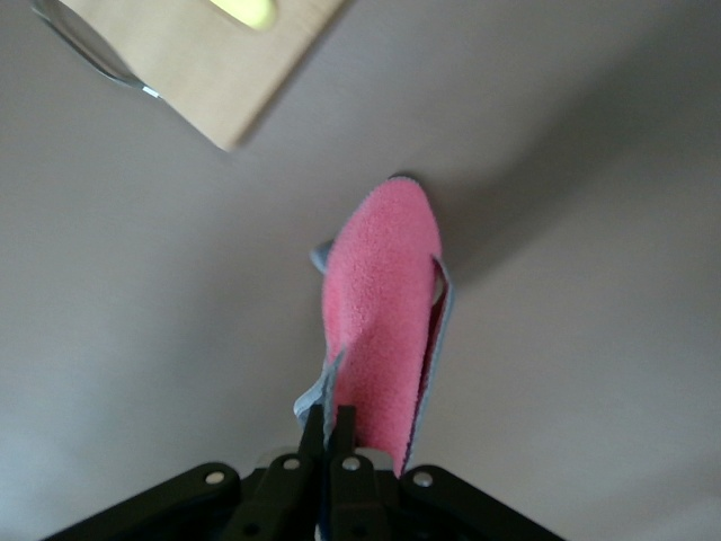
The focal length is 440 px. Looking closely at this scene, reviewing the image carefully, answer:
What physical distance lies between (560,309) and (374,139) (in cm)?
19.7

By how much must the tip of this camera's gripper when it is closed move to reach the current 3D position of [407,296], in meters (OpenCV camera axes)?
(0.031, -0.049, 0.036)

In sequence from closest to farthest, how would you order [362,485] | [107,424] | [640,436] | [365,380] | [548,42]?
[362,485] < [365,380] < [548,42] < [640,436] < [107,424]

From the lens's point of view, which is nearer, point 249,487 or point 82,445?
point 249,487

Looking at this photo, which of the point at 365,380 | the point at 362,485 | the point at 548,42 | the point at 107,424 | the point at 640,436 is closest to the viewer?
the point at 362,485

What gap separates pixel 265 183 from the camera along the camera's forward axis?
0.331 meters

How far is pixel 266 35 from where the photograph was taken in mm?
278

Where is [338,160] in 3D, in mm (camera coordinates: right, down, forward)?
(-18, -81, 317)

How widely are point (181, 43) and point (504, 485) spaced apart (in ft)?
1.536

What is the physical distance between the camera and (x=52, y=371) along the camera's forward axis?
43.7 cm

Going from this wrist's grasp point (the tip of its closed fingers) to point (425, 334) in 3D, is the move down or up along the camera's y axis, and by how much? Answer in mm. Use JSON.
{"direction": "up", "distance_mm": 32}

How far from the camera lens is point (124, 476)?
1.614 ft

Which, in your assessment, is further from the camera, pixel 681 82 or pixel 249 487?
pixel 681 82

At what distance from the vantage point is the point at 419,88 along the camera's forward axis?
29.2 centimetres

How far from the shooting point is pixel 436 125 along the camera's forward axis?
300 mm

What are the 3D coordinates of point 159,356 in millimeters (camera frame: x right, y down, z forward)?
(-194, 80, 412)

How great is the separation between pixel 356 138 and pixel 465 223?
10.2 centimetres

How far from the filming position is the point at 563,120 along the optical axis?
28.9cm

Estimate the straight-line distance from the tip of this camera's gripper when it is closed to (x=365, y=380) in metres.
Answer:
0.022

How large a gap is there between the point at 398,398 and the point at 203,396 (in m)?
0.320

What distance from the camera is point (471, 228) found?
326 millimetres

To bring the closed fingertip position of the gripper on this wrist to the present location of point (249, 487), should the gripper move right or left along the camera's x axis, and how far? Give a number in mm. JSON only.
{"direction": "left", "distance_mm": 19}

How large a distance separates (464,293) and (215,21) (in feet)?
0.854

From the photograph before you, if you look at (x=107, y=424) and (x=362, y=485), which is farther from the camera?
(x=107, y=424)

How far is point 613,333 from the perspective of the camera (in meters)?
0.349

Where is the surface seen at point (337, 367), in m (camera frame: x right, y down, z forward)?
(-0.010, 0.037, 0.169)

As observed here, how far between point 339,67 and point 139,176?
178mm
